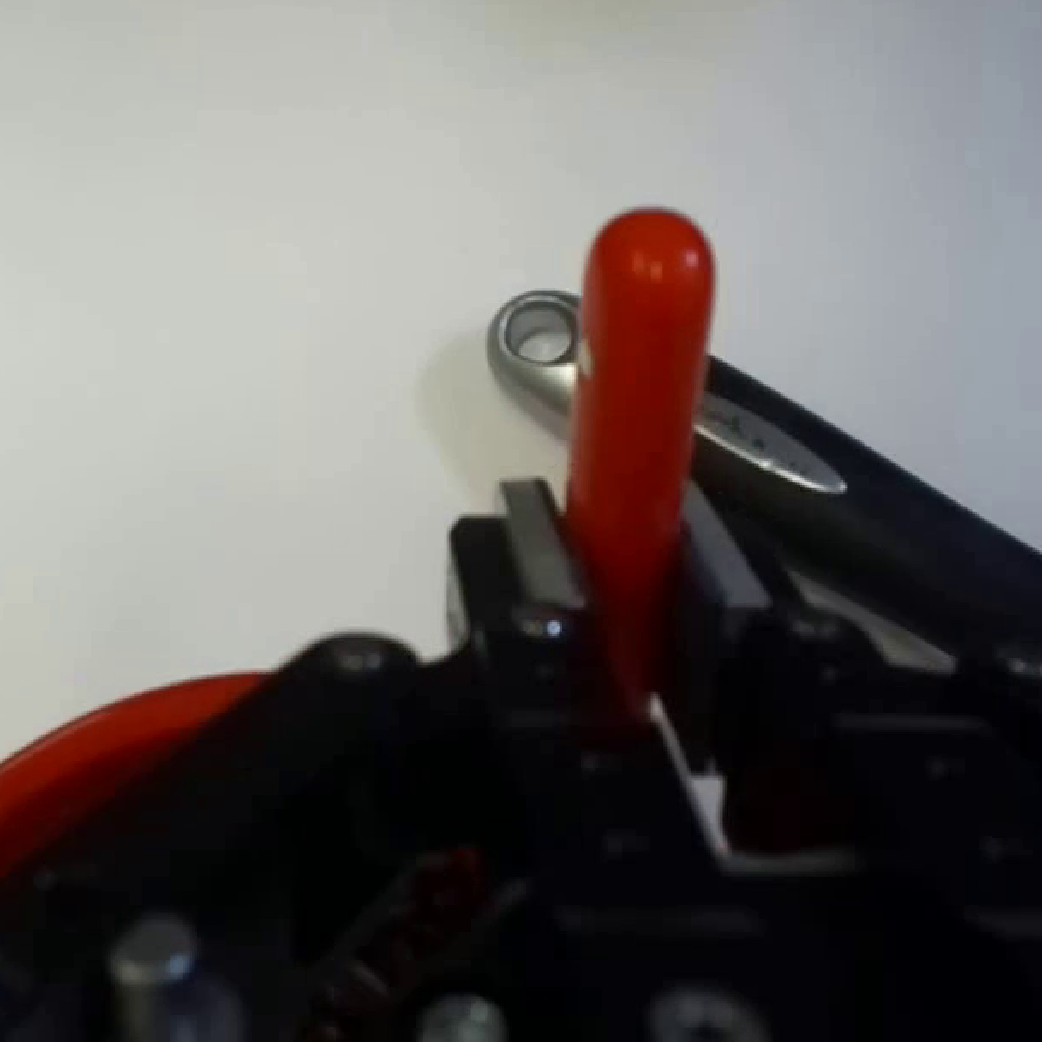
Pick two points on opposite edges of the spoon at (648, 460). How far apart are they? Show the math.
Actual size ≈ 1.3 cm
Opposite edges: (572, 454), (690, 464)
Apparent size = √((690 - 572)² + (464 - 454)²) = 118 px
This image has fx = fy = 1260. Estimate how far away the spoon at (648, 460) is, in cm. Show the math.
Distance = focal length · actual size / apparent size = 1260 · 1.3 / 118 = 13.9 cm
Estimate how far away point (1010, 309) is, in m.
0.258
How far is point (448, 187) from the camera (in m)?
0.294
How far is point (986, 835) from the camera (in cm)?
9.2
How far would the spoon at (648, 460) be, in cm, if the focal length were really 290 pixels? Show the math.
Distance = focal length · actual size / apparent size = 290 · 1.3 / 118 = 3.2 cm
